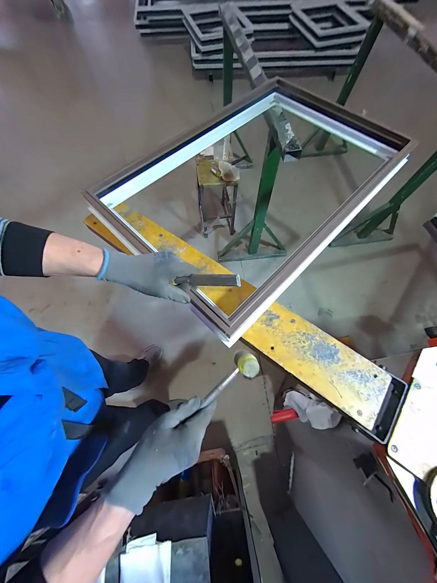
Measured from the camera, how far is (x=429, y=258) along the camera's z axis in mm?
1478

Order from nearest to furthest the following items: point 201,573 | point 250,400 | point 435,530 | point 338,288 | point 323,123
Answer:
point 435,530 → point 201,573 → point 323,123 → point 250,400 → point 338,288

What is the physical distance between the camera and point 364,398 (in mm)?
428

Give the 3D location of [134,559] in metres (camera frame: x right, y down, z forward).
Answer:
(-0.189, 0.600, 0.492)

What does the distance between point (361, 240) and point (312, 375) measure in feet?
5.352

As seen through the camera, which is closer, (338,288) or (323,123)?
(323,123)

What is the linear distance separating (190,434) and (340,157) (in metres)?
2.556

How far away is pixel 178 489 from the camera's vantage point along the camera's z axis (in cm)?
89.4

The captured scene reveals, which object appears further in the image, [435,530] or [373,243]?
[373,243]

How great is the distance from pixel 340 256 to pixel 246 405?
49.03 inches

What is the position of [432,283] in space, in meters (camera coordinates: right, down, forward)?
(1.442, -0.053, 1.482)

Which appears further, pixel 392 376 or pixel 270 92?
pixel 270 92

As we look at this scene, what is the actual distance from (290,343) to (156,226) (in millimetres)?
450

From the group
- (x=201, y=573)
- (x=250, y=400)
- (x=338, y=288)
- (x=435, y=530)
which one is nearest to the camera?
(x=435, y=530)

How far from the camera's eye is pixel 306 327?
1.600ft

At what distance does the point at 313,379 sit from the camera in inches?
17.45

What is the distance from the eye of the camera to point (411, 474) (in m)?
0.387

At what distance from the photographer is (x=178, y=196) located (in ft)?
6.448

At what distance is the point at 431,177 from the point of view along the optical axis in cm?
140.7

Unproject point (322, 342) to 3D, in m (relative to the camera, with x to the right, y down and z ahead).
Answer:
(0.225, 0.110, 0.474)

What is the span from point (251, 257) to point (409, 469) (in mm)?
1350

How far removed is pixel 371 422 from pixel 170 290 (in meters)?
0.451

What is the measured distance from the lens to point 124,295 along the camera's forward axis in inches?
60.55
